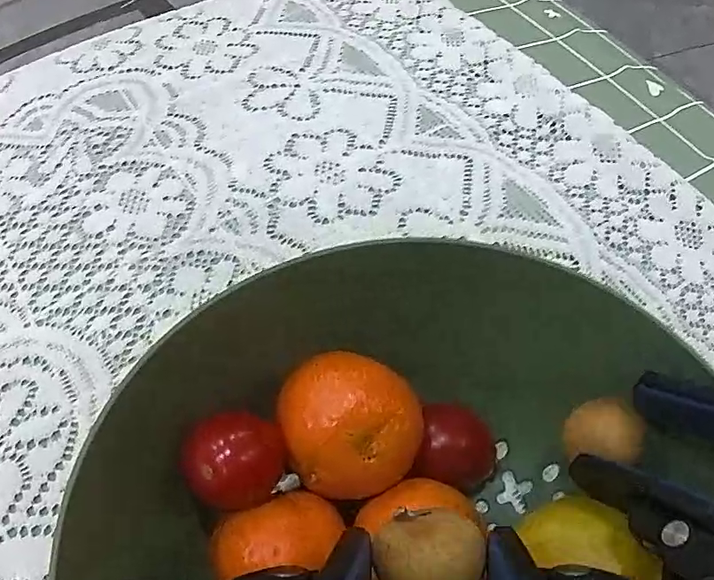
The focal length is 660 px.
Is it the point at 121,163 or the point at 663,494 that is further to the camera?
the point at 121,163

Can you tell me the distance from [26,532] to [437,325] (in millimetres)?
165

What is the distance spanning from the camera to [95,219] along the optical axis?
11.62 inches

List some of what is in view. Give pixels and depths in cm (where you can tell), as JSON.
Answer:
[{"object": "small brown fruit", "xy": [427, 556], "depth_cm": 13.5}, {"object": "oranges", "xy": [348, 420], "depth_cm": 18.2}, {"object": "green bowl", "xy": [504, 309], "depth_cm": 20.4}, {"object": "white lace tablecloth", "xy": [77, 149]}]

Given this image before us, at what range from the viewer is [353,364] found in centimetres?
19.2

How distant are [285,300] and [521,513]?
119 mm

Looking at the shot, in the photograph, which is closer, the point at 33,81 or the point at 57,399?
the point at 57,399

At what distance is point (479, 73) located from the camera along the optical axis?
1.279 feet

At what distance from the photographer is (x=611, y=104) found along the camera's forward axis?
1.287 feet

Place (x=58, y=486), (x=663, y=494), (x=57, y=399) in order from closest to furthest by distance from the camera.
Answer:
(x=663, y=494), (x=58, y=486), (x=57, y=399)

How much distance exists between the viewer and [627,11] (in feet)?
4.528

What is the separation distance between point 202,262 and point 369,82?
6.17 inches

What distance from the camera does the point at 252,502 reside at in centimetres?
18.0

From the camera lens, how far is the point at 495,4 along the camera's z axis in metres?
0.455

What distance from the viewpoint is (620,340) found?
0.191 metres

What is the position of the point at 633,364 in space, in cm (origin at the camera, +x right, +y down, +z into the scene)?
(8.5, 2.2, 19.1)

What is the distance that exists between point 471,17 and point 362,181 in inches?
6.94

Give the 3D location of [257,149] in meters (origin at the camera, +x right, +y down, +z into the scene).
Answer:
(-0.051, -0.072, 0.330)
